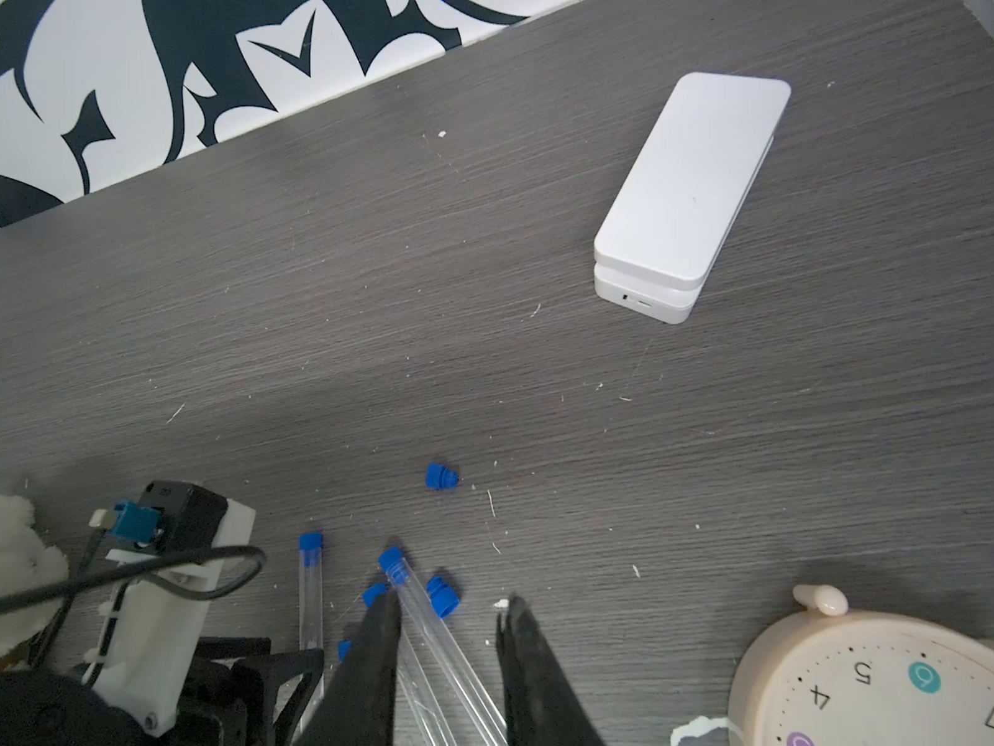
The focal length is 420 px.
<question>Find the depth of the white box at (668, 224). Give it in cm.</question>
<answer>Looks like 25.0 cm.</answer>
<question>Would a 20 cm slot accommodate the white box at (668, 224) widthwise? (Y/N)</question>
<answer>Y.</answer>
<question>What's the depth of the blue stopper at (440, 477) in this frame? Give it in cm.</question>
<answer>It's roughly 28.5 cm from the lens.</answer>
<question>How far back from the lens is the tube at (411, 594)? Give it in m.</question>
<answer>It's about 0.272 m away.</answer>
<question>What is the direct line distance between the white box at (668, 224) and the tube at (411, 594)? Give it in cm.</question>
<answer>Just about 26.9 cm.</answer>
